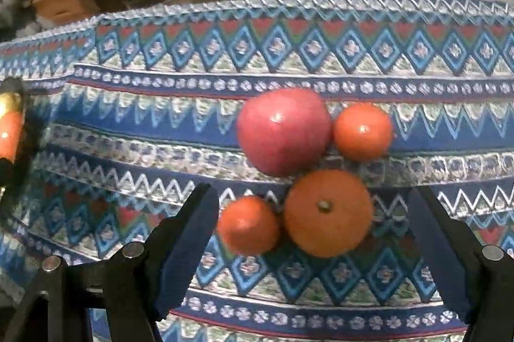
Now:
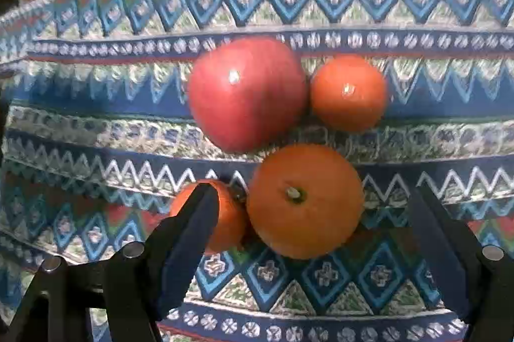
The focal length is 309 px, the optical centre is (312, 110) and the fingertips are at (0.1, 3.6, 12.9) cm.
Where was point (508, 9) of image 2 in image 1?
[494, 60]
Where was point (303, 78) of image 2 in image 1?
[329, 119]
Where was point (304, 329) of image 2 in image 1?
[323, 318]
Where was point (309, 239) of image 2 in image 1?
[333, 243]
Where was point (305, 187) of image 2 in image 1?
[332, 202]
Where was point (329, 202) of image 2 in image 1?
[348, 215]
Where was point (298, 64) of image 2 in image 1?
[325, 108]
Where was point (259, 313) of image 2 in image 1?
[286, 305]
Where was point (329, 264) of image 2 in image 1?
[344, 265]
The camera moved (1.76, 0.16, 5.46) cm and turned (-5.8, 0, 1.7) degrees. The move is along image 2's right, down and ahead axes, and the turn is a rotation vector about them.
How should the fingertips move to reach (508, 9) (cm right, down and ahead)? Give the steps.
Same point in image 1: (494, 60)
Lens distortion: too large to triangulate
Depth by eye ≈ 21.4 cm
Right of the camera ≈ 16.8 cm
Down from the camera ≈ -8.7 cm
From the fingertips = (right, down, depth) − fingertips = (16.8, -8.7, 21.4) − (0.1, 3.6, 12.9) = (16.7, -12.3, 8.5) cm
Between the fingers? no
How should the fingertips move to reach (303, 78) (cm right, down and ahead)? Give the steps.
Same point in image 1: (329, 119)
Lens distortion: small
With the camera's turn undone = (329, 119) rotated by (5.8, 0, -1.7) degrees = (329, 87)
Parallax in x = 329 − 303 = 26 px
Pixels from centre = 329 − 312 = 17 px
Depth = (focal length × move right − pixels from centre × move ahead) ÷ parallax = (309 × 1.76 − 17 × 5.46) ÷ 26 = (543.84 − 92.82) ÷ 26 = 451.02 ÷ 26 = 17.3 cm
Right of the camera = (x − centre x) × depth ÷ focal length = (303 − 312) × 17.3 ÷ 309 = -0.5 cm
Down from the camera = (y − centre y) × depth ÷ focal length = (78 − 110) × 17.3 ÷ 309 = -1.8 cm
From the fingertips = (right, down, depth) − fingertips = (-0.5, -1.8, 17.3) − (0.1, 3.6, 12.9) = (-0.6, -5.4, 4.4) cm
Between the fingers? no
